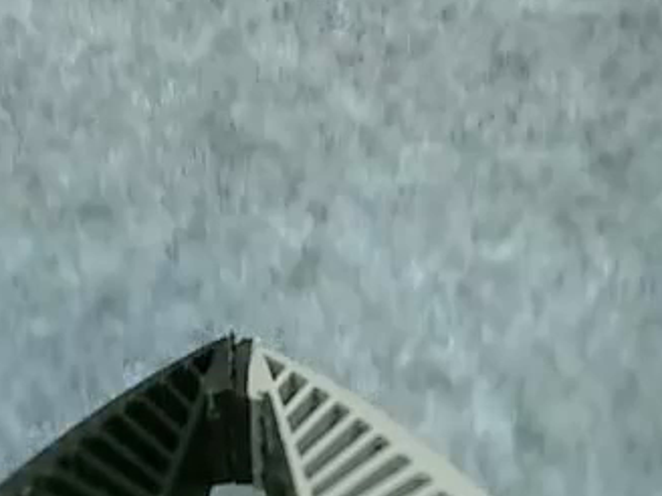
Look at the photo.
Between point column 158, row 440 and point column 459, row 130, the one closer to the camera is point column 158, row 440.
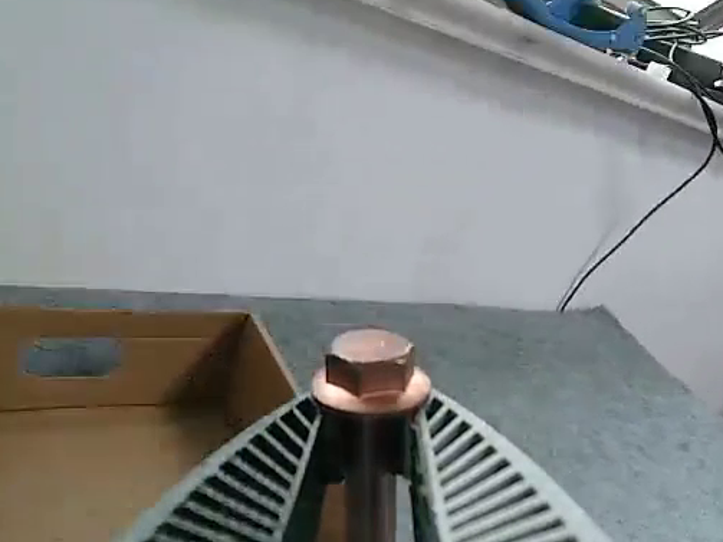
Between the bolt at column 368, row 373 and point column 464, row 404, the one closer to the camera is the bolt at column 368, row 373.
